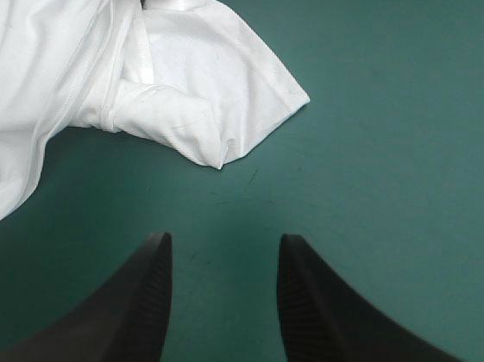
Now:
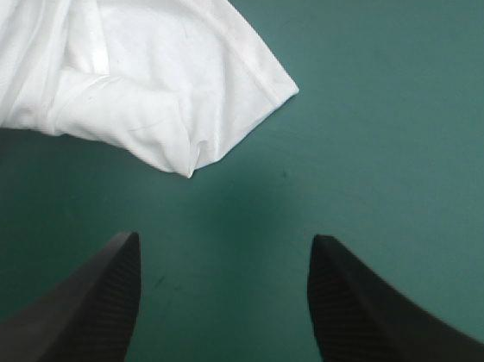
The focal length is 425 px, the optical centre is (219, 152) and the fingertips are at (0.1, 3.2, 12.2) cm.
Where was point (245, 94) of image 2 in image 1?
[265, 102]
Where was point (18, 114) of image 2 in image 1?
[85, 113]
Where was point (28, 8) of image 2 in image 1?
[97, 30]
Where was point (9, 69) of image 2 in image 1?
[81, 77]
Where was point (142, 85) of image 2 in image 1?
[183, 93]
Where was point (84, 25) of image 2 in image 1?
[136, 47]
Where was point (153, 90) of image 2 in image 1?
[192, 97]
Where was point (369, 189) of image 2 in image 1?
[367, 182]
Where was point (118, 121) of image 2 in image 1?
[164, 120]
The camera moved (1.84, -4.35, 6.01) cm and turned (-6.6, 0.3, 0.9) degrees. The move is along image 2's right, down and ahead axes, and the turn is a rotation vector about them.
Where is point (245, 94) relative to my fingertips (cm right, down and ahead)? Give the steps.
Match in image 1: (265, 102)
Lens distortion: small
Without the rotation = (265, 102) rotated by (6.6, -0.3, -0.9) degrees = (262, 51)
Disparity in y = 51 − 94 = -43 px
Pixels from centre = 51 − 152 = -101 px
Depth = (focal length × move down − pixels from centre × move ahead) / disparity = (425 × (-4.35) − (-101) × 6.01) / (-43) = (-1848.75 − (-607.01)) / (-43) = -1241.74 / (-43) = 28.9 cm
Right of the camera = (x − centre x) × depth / focal length = (245 − 219) × 28.9 / 425 = 1.8 cm
Down from the camera = (y − centre y) × depth / focal length = (94 − 152) × 28.9 / 425 = -3.9 cm
From the fingertips = (right, down, depth) − fingertips = (1.8, -3.9, 28.9) − (0.1, 3.2, 12.2) = (1.7, -7.1, 16.7) cm
If I closed now, would that point be between the fingertips? no
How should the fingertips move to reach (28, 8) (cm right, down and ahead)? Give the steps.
Match in image 1: (97, 30)
Lens distortion: small
Without the rotation = (97, 30) rotated by (6.6, -0.3, -0.9) degrees = (87, -23)
Disparity in x = 87 − 28 = 59 px
Pixels from centre = 87 − 219 = -132 px
Depth = (focal length × move right − pixels from centre × move ahead) / disparity = (425 × 1.84 − (-132) × 6.01) / 59 = (782 − (-793.32)) / 59 = 1575.32 / 59 = 26.7 cm
Right of the camera ≈ -11.9 cm
Down from the camera ≈ -9.0 cm
From the fingertips = (right, down, depth) − fingertips = (-11.9, -9.0, 26.7) − (0.1, 3.2, 12.2) = (-12.0, -12.2, 14.5) cm
If I closed now, would that point be between the fingertips? no
